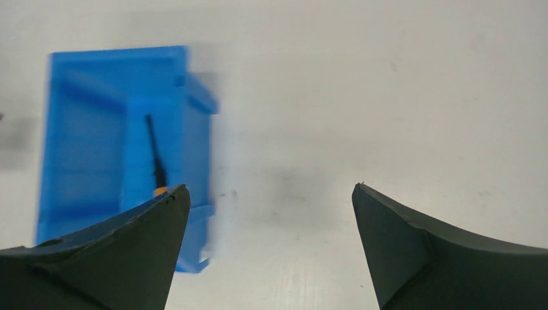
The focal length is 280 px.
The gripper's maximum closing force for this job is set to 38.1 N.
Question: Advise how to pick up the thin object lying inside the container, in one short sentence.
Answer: Reach in from above and grip it gently across its narrow width, keeping clear of the container's walls.

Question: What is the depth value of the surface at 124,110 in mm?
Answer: 379

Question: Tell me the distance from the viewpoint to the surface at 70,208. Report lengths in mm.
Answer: 301

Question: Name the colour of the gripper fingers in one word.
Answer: Black

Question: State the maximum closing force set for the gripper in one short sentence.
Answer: The maximum closing force is set to 38.1 N.

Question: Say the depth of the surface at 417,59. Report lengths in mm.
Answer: 362

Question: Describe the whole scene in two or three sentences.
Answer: A blue plastic bin sits on the left side of a pale, slightly marked surface, with a thin dark object with an orange part inside it. Two dark gripper fingers reach in from the lower corners of the view. The rest of the surface is mostly empty.

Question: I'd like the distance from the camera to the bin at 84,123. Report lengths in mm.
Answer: 319

